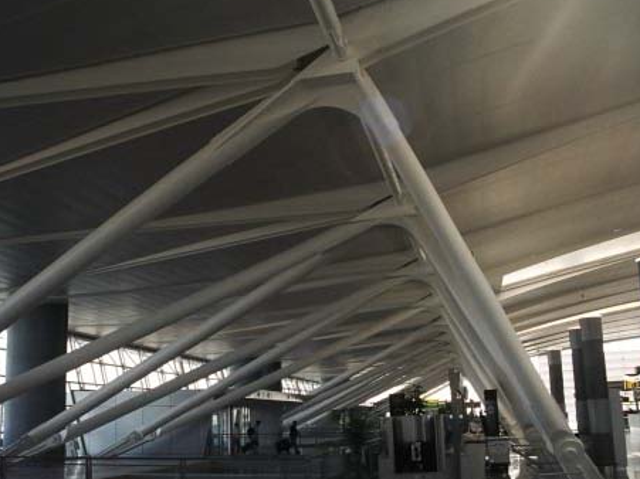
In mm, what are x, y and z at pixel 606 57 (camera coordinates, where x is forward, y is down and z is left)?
(14674, -3137, -4923)

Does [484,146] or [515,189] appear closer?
[484,146]

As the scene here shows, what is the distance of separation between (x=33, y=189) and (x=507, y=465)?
15.3 metres

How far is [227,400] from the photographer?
31536 mm

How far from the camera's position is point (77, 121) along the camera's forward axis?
1346cm

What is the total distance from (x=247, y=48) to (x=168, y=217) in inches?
336

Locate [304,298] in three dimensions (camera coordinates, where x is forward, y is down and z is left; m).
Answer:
(35.08, 2.50, 0.67)

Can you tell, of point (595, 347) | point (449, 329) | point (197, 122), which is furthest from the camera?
point (449, 329)

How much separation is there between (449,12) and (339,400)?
5130 centimetres

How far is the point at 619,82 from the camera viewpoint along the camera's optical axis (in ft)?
52.7

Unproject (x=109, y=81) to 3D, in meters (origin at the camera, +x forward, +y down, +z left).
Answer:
(11.64, -2.25, 2.98)

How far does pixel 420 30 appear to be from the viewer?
446 inches

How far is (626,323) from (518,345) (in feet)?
199

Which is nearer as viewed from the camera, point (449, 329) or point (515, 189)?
point (515, 189)

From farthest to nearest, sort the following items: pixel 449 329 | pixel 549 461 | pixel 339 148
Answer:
pixel 449 329
pixel 549 461
pixel 339 148

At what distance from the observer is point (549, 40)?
13473mm

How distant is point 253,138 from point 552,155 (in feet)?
33.0

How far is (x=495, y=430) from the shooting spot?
23450mm

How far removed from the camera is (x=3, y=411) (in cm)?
3370

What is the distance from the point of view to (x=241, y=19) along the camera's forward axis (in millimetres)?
11126

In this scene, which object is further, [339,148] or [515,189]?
[515,189]

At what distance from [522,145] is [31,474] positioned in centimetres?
1219

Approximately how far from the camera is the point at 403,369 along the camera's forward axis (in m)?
67.3
